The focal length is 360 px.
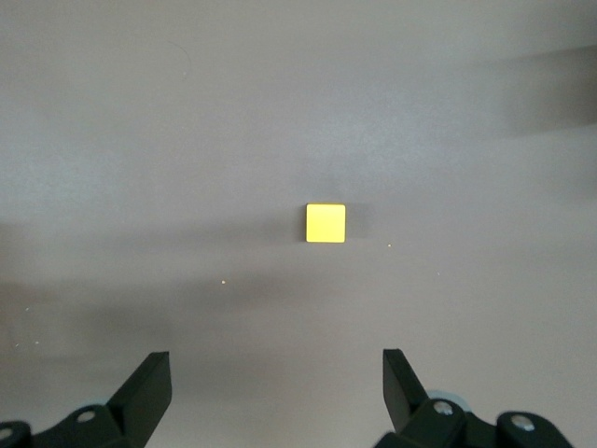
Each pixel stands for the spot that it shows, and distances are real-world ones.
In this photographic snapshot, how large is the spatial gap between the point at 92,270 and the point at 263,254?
0.259 m

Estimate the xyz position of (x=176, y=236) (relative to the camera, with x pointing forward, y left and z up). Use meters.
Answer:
(0.524, 0.180, -0.016)

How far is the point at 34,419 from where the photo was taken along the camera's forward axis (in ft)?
1.882

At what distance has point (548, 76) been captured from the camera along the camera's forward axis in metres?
0.471

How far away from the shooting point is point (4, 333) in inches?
21.88

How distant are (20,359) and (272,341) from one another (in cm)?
40.1

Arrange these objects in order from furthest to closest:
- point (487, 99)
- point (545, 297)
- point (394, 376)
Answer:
point (545, 297)
point (487, 99)
point (394, 376)

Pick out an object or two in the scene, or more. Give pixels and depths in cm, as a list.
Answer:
- block [326,223]: 47.1 cm

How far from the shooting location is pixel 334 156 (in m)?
0.499

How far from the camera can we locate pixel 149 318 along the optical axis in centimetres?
54.2

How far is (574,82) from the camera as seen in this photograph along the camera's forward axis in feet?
1.545

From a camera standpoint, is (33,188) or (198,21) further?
(33,188)

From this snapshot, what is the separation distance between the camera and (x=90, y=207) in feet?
1.718

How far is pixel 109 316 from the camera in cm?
54.5

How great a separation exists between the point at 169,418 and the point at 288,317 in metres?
0.254

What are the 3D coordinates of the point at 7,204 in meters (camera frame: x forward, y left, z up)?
(0.528, 0.433, 0.030)

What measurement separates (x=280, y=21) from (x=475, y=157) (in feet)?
1.049

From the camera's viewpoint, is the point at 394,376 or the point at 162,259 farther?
the point at 162,259
